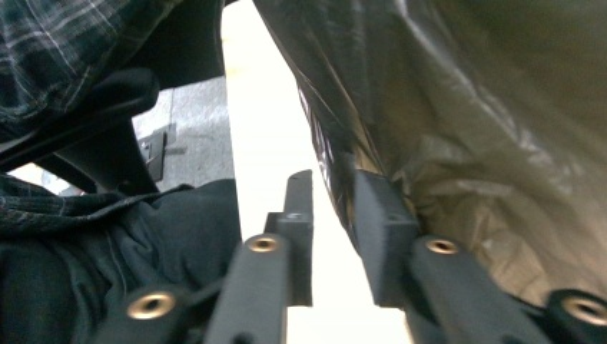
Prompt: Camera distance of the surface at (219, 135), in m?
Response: 1.384 m

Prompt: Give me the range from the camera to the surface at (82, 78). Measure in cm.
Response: 31.6 cm

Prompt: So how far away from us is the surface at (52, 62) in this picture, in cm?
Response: 30.0 cm

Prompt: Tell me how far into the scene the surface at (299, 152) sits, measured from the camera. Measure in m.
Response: 0.247 m

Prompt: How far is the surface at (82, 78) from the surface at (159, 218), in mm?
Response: 164 mm

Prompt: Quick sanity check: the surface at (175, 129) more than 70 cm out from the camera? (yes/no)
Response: yes

